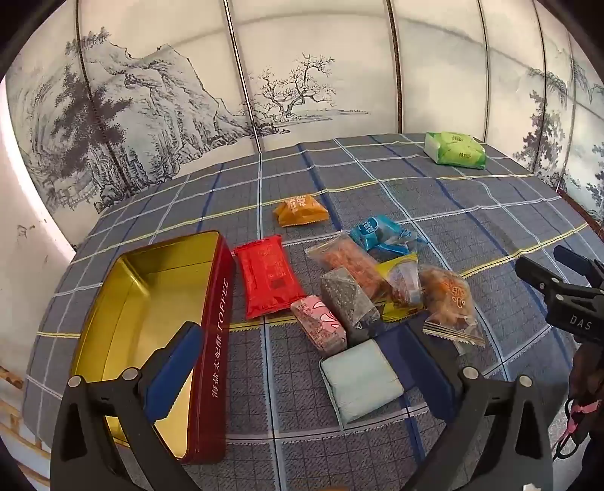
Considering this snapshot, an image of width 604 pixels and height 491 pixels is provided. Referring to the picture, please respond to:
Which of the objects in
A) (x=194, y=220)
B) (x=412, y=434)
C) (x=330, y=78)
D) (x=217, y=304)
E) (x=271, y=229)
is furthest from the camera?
(x=330, y=78)

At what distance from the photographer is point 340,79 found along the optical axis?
0.56 meters

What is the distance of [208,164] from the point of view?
0.69 m

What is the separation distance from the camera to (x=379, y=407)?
0.13 meters

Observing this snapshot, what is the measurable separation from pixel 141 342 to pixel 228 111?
66.7 centimetres

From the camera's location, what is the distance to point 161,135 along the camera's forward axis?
1.869 feet

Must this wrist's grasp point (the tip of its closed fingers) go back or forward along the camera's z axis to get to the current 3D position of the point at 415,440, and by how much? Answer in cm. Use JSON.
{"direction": "back", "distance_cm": 2.4}

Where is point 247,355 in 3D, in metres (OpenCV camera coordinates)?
(-0.044, 0.083, 0.179)

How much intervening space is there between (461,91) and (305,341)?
1.01m

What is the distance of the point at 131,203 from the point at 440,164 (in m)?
0.79

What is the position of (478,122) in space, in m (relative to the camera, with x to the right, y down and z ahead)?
(0.759, -0.570, 0.642)

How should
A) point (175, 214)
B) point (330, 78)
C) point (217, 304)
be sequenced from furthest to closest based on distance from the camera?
point (330, 78), point (175, 214), point (217, 304)

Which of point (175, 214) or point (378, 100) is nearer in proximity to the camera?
point (175, 214)

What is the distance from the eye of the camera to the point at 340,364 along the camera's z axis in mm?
148

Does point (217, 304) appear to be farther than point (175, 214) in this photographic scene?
No

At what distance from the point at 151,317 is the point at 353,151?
50.5 centimetres

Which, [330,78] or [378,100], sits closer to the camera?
[330,78]

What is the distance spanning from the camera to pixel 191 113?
558 mm

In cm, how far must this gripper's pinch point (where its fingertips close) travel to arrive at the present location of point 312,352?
6.1

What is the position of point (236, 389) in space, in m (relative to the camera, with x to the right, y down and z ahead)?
(-0.051, 0.105, 0.157)

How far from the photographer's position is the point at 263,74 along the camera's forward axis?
53.0 centimetres

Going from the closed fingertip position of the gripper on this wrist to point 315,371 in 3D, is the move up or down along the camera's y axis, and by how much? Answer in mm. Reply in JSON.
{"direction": "down", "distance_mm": 53}

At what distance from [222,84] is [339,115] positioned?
378 millimetres

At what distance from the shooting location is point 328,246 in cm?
24.0

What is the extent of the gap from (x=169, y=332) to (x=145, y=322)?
0.05m

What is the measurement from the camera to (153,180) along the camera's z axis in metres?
0.66

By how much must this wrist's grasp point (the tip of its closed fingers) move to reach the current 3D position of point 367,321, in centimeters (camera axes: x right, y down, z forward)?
(4.9, 1.3, 3.1)
